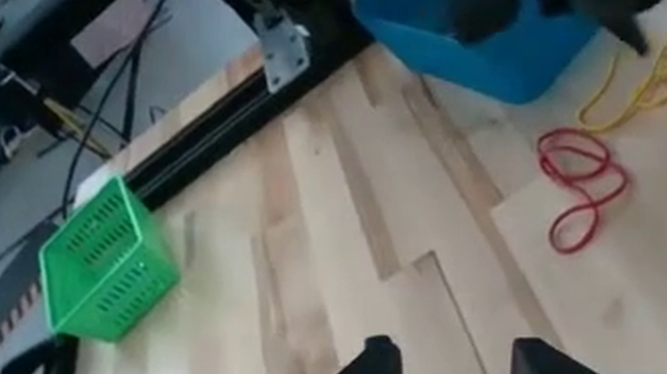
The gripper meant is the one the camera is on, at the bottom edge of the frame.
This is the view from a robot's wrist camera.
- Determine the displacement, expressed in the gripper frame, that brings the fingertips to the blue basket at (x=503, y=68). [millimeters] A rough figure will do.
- 57mm right, then 21mm up, then 347mm forward
